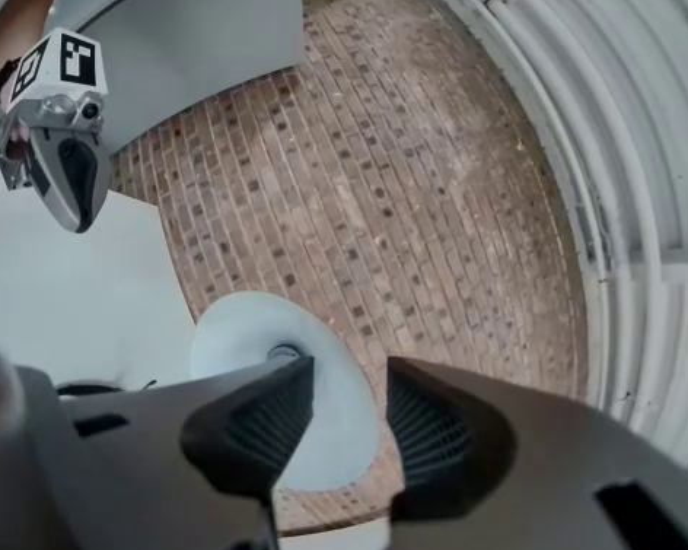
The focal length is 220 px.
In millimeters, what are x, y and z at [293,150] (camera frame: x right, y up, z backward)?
(-186, 447, -713)

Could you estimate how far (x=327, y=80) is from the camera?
68.9cm

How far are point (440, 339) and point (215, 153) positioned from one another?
1.133 meters

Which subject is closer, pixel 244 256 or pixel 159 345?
pixel 159 345

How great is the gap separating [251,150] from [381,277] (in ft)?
2.200

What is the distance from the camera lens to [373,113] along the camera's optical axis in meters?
0.717

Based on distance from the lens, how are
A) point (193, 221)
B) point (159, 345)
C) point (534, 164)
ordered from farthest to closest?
point (534, 164), point (193, 221), point (159, 345)

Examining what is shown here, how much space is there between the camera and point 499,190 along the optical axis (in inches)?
31.05

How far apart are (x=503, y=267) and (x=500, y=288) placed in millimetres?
88

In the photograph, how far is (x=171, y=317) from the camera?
24.83 inches

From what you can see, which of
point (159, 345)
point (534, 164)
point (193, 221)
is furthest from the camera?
point (534, 164)

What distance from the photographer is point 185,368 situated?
0.605 metres

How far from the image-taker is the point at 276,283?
75.8cm

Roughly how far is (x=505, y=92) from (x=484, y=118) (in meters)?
0.294

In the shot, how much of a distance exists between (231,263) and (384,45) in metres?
1.163

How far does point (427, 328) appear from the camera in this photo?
818 millimetres

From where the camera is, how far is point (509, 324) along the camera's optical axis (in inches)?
33.58

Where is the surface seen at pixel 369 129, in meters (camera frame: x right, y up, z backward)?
(0.097, 0.551, -0.723)

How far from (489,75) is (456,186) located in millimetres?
738

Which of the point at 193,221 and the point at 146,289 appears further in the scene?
the point at 193,221

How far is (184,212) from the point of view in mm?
706

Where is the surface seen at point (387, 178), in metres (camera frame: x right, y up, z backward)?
(0.158, 0.350, -0.747)
